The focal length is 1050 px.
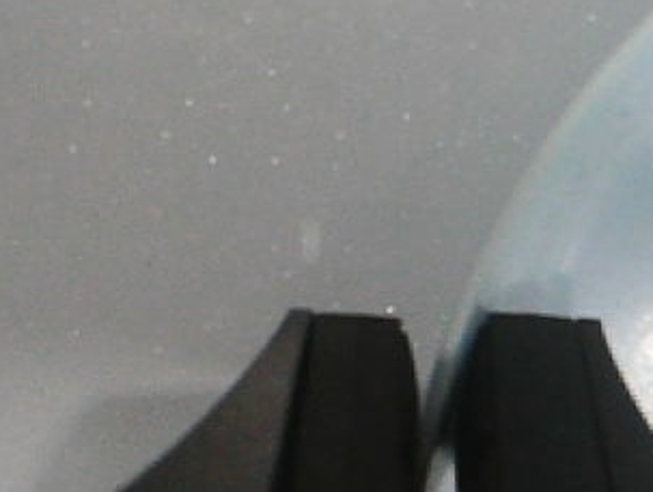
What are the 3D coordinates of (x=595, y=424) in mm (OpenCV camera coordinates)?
(24, 16, 95)

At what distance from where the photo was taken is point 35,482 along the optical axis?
141 millimetres

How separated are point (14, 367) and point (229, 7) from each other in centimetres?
5.2

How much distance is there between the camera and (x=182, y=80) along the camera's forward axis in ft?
0.410

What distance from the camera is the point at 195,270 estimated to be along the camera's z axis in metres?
0.132

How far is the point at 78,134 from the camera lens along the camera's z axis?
128 millimetres

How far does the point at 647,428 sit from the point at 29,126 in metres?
0.077

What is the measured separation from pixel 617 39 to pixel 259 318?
5.5 centimetres

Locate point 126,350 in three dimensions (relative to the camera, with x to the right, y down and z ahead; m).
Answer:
(-0.024, 0.013, 0.136)

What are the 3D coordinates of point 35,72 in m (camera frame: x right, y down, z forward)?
(-0.033, -0.020, 0.125)

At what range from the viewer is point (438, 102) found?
0.408ft

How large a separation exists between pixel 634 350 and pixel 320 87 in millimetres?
53

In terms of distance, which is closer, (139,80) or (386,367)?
(386,367)

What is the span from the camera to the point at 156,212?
130 mm

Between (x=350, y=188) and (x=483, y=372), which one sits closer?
(x=483, y=372)

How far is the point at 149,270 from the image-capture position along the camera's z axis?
0.132 meters

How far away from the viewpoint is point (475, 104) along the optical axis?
0.408 ft

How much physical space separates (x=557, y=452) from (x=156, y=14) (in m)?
0.067

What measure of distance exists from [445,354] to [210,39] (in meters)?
0.047

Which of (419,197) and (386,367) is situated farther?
(419,197)

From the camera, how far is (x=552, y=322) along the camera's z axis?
11.3cm
